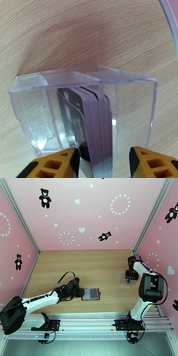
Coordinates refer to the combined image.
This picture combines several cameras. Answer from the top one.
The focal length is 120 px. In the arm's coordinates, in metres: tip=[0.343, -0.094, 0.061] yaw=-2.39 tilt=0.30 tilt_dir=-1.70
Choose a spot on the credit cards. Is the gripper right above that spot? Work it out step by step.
Credit cards: pixel (97, 117)
Spot straight below the gripper: (106, 153)
Offset right in the picture: about -0.008 m
Offset up in the picture: about 0.041 m
Picture right, in the arm's axes = (cos(yaw), sin(yaw)) = (cos(-2.39), sin(-2.39)) = (-0.731, -0.683)
Picture up, in the arm's axes = (-sin(yaw), cos(yaw)) = (0.683, -0.731)
Move = offset right * picture right + offset up * picture up = -0.008 * (-0.731, -0.683) + 0.041 * (0.683, -0.731) = (0.034, -0.025) m
New position = tip + move = (0.343, -0.094) + (0.034, -0.025) = (0.377, -0.119) m
Distance to move = sqrt(0.034^2 + (-0.025)^2) = 0.042 m
Lined up (within 0.02 m)? 0.042 >= 0.02, so no
